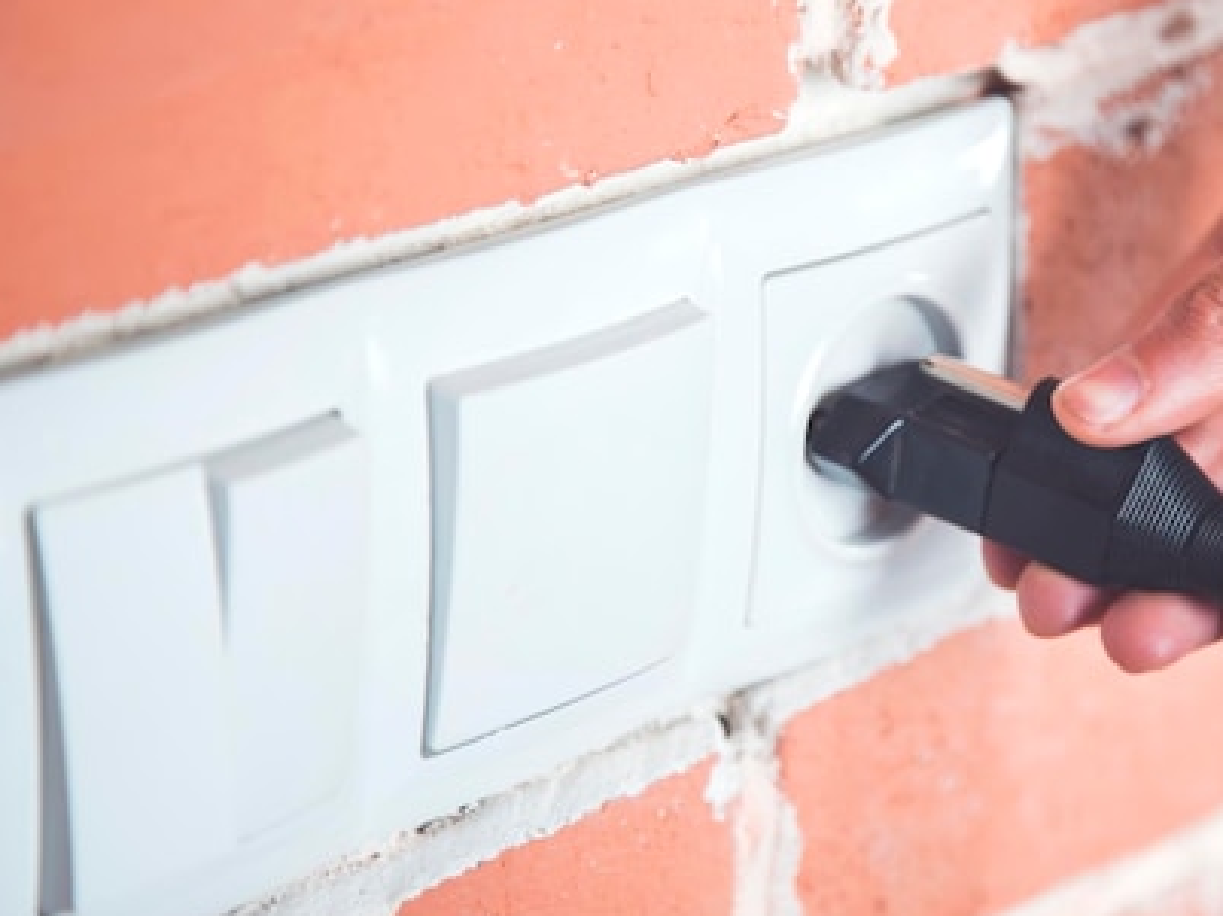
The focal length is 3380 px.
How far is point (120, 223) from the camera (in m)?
0.467
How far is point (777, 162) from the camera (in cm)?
53.7
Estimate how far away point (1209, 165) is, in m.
0.624
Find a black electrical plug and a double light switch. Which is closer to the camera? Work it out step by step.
Black electrical plug: at (1045, 485), depth ≈ 54.3 cm
Double light switch: at (196, 655), depth ≈ 47.4 cm
Depths: 47.4 < 54.3
Closer: double light switch
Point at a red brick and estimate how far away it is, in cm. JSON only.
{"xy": [1032, 777], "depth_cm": 64.1}
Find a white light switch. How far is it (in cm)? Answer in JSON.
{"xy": [564, 518], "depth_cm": 51.4}
